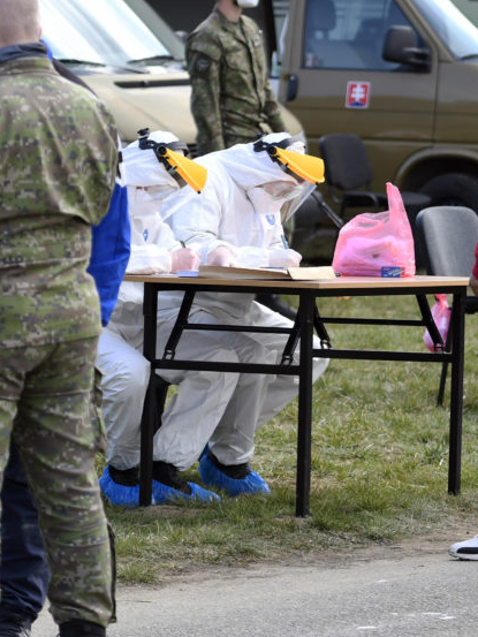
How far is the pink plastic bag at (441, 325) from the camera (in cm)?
1609.0
